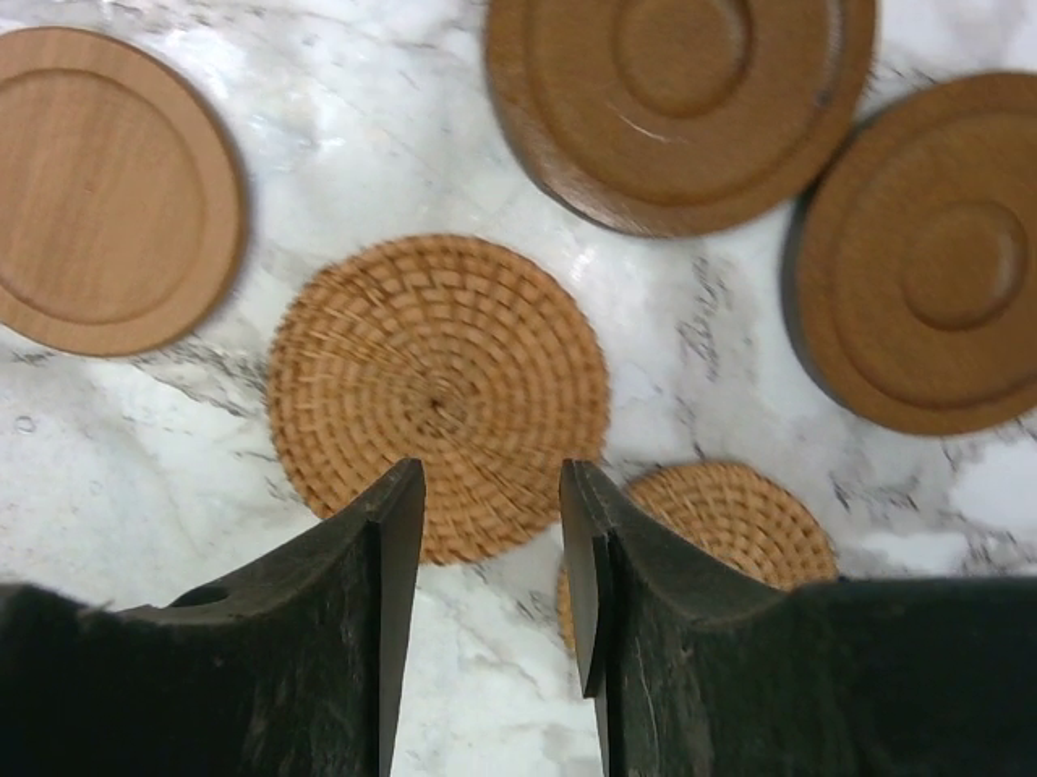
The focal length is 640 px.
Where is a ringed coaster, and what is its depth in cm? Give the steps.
Pixel: (123, 211)
Opposite edges: (123, 44), (123, 353)
Size in the image = 353 - 44 = 309 px
Actual size ≈ 8.6 cm
Distance = focal length · actual size / size in the image = 640 · 8.6 / 309 = 17.8 cm
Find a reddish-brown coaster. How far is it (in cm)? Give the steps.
Pixel: (668, 117)
Opposite edges: (499, 118), (851, 118)
Size in the image = 851 - 499 = 352 px
Actual size ≈ 10.0 cm
Distance = focal length · actual size / size in the image = 640 · 10.0 / 352 = 18.2 cm
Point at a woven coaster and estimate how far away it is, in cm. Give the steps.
Pixel: (438, 348)
Opposite edges: (280, 326), (592, 459)
Size in the image = √((592 - 280)² + (459 - 326)²) = 339 px
Actual size ≈ 10.5 cm
Distance = focal length · actual size / size in the image = 640 · 10.5 / 339 = 19.8 cm
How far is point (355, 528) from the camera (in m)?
0.099
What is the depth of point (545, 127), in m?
0.179
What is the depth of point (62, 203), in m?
0.180
